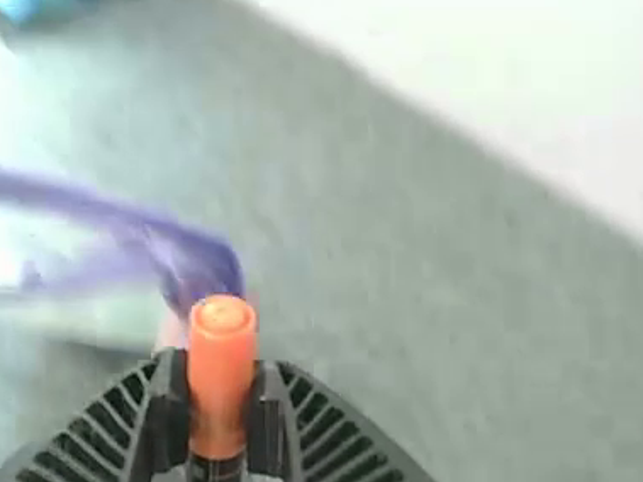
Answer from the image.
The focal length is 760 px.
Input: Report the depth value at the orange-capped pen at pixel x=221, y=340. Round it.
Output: 12 centimetres
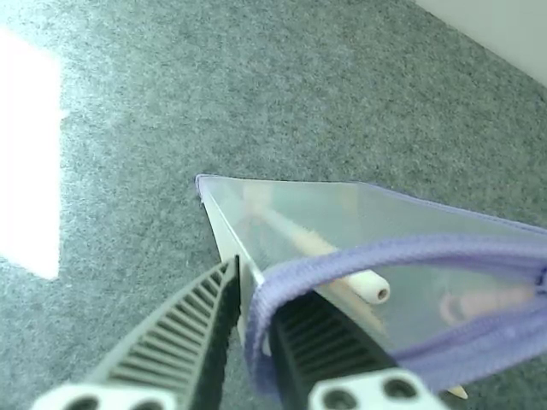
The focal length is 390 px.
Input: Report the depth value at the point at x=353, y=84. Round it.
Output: 37 centimetres
